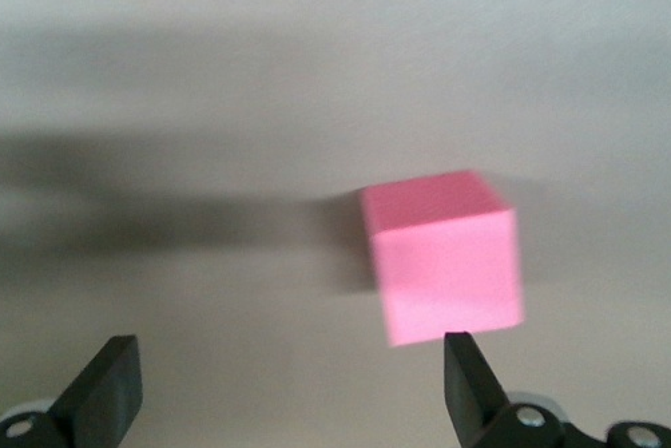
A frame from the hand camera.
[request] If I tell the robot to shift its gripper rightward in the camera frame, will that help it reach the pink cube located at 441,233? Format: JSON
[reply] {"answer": "yes"}
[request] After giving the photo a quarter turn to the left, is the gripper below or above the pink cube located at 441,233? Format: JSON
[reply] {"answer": "below"}
